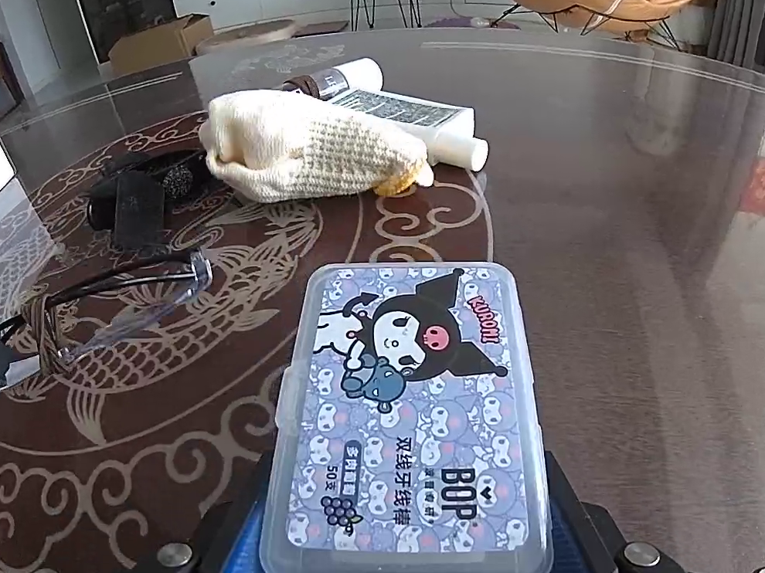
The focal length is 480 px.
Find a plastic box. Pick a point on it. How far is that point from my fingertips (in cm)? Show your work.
Where the fingertips would meet: at (408, 470), depth ≈ 12.9 cm
Plastic box: at (407, 425), depth ≈ 9.9 cm
Ahead = object depth - fingertip depth = 9.9 - 12.9 = -3.0 cm
Right of the fingertips ≈ 0.0 cm
Down from the fingertips ≈ -1.8 cm
Straight-line distance = sqrt(ahead^2 + right^2 + down^2) = sqrt((-3.0)^2 + 0.0^2 + (-1.8)^2) = 3.5 cm
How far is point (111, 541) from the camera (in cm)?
12.1
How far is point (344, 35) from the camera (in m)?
0.424
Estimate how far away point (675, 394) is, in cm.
14.1
